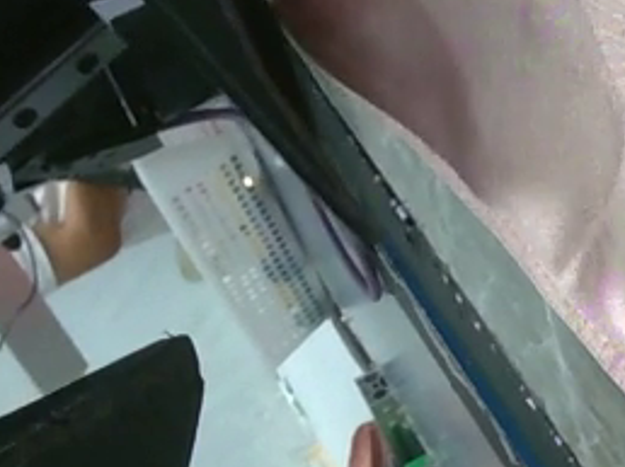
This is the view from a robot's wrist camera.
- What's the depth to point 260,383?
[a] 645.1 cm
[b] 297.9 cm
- [b]
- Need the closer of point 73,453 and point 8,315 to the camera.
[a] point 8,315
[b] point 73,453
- [b]
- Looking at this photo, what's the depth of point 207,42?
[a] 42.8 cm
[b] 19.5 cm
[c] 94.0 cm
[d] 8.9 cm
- [b]
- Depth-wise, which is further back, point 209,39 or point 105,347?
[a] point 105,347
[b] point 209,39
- [a]
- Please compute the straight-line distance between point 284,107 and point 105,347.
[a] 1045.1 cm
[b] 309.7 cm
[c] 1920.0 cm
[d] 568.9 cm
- [b]
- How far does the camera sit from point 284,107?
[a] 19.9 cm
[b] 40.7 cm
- [a]
